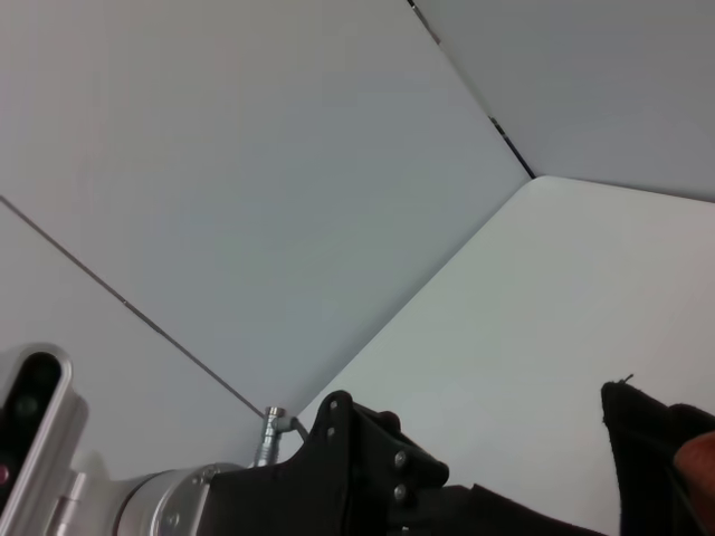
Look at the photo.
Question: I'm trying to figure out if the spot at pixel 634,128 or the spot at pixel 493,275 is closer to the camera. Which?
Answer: The spot at pixel 634,128 is nearer the lens.

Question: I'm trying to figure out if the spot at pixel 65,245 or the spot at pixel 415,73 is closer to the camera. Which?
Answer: The spot at pixel 65,245 is nearer the lens.

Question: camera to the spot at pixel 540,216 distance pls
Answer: Looks like 709 mm.

